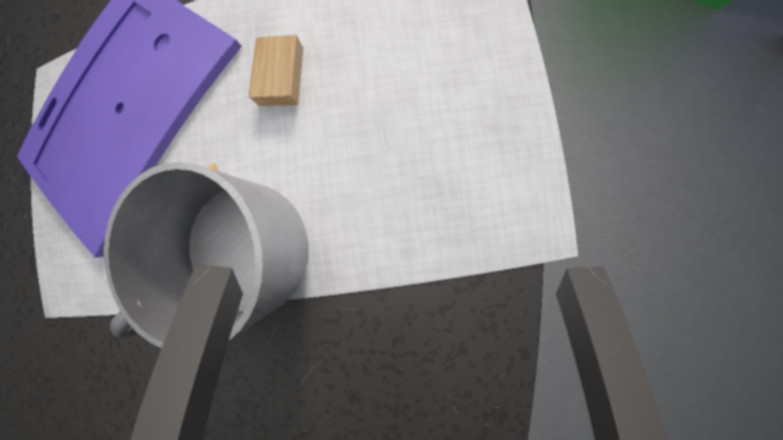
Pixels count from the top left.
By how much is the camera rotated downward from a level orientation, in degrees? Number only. 89
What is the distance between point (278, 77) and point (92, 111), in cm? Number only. 16
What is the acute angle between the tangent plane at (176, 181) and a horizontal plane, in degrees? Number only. 90
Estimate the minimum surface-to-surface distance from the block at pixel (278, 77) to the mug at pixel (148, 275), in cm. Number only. 5
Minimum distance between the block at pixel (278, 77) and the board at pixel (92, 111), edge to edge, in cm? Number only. 2
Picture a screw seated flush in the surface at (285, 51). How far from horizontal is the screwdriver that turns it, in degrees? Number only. 90
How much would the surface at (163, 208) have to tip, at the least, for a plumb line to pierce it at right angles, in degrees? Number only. 90
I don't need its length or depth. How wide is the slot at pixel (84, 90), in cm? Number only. 3
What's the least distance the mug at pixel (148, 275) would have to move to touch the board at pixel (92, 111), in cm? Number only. 5
